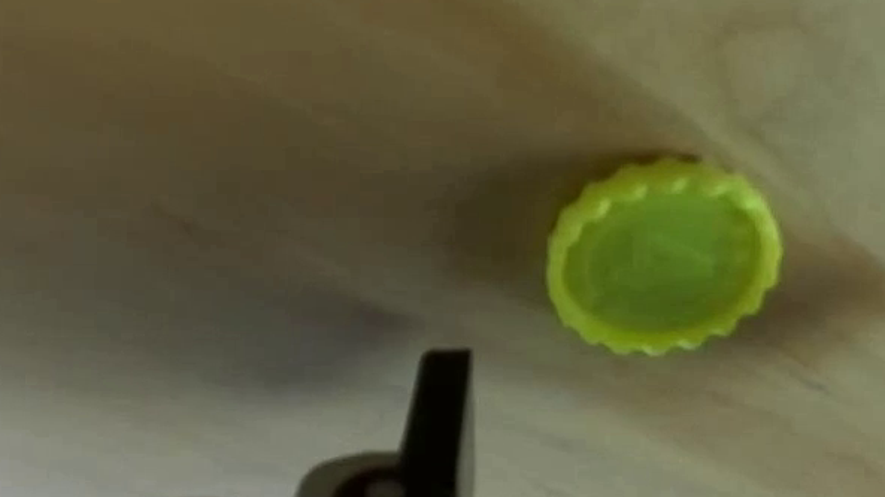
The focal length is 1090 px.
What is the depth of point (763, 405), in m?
0.180
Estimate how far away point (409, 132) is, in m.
0.138
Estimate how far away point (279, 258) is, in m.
0.151
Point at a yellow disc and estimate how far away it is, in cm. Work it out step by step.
Pixel: (663, 257)
Edge pixels: (545, 277), (781, 234)
Span in the image = sqrt((781 - 545)^2 + (277 - 234)^2) = 240 px
Actual span: about 3.3 cm
Distance = focal length * actual span / span in the image = 1090 * 3.3 / 240 = 15.0 cm
